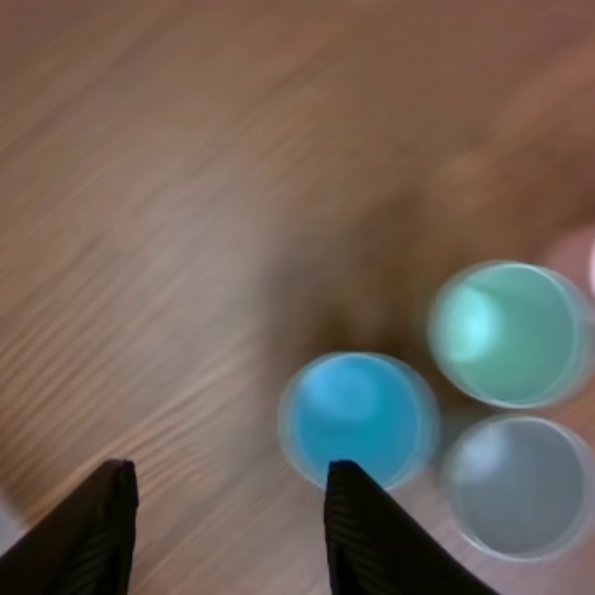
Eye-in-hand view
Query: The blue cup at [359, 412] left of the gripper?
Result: no
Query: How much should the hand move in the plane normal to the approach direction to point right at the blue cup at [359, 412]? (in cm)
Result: It's 7.6 centimeters right and 11.1 centimeters down in the gripper's frame.
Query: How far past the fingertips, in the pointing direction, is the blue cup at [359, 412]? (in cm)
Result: Close to 17.2 centimeters.
